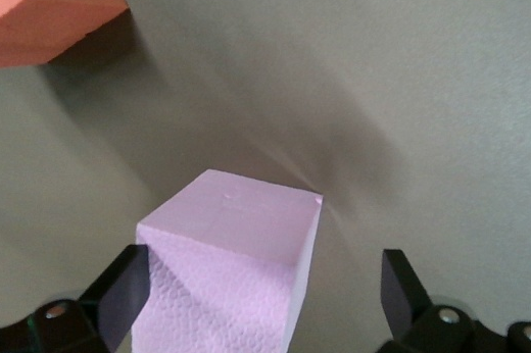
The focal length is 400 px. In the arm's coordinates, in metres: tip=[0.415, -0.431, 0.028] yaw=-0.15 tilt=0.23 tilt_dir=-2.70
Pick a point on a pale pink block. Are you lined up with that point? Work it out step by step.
Pale pink block: pixel (230, 242)
Going straight down, the gripper lands at: (266, 269)
Offset right in the picture ≈ -0.008 m
Offset up in the picture ≈ 0.024 m
Picture right, in the arm's axes = (cos(yaw), sin(yaw)) = (cos(-0.15), sin(-0.15)) = (0.989, -0.149)
Picture up, in the arm's axes = (-sin(yaw), cos(yaw)) = (0.149, 0.989)
Move = offset right × picture right + offset up × picture up = -0.008 × (0.989, -0.149) + 0.024 × (0.149, 0.989) = (-0.004, 0.025) m
Target = tip + move = (0.415, -0.431) + (-0.004, 0.025) = (0.411, -0.406) m
Length of the move = √((-0.004)² + 0.025²) = 0.025 m
Lined up (within 0.02 m)? 0.025 ≥ 0.02, so no
